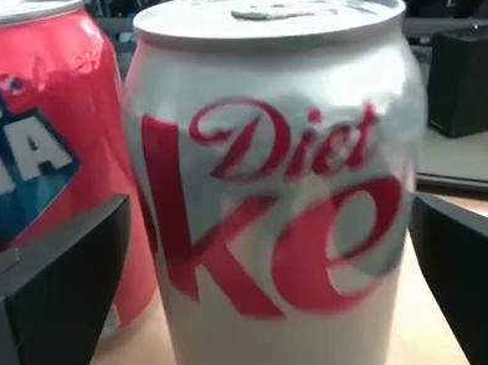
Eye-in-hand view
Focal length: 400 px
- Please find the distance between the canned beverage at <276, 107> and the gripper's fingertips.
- Around 4.7cm to the canned beverage at <276, 107>.
